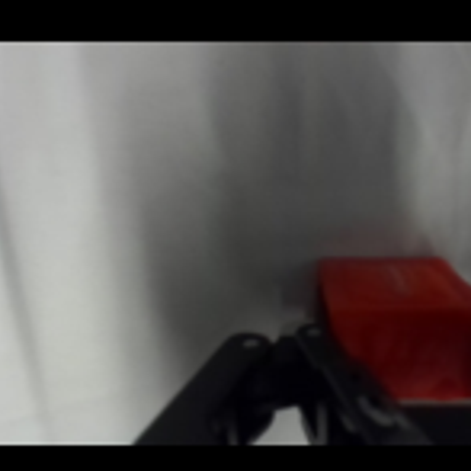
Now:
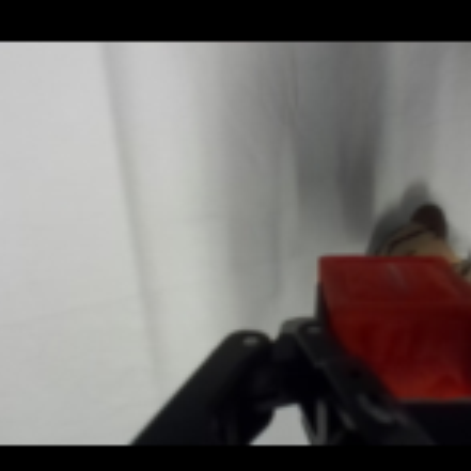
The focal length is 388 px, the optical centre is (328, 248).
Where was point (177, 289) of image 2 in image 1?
hidden
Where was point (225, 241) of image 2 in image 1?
hidden
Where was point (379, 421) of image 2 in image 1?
on the gripper
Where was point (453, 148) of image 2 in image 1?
out of view
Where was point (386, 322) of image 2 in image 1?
moved
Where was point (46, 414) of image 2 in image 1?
out of view
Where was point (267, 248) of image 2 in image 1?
hidden
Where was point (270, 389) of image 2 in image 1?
on the gripper
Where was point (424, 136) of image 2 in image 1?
out of view
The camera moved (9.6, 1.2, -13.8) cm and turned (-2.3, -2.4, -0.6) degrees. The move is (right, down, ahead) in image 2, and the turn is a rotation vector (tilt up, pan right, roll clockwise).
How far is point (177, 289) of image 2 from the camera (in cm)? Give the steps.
In image 1: hidden, so can't triangulate
Depth by eye ≈ 31.4 cm
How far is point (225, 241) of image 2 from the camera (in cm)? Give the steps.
In image 1: hidden, so can't triangulate
Depth by eye ≈ 30.4 cm
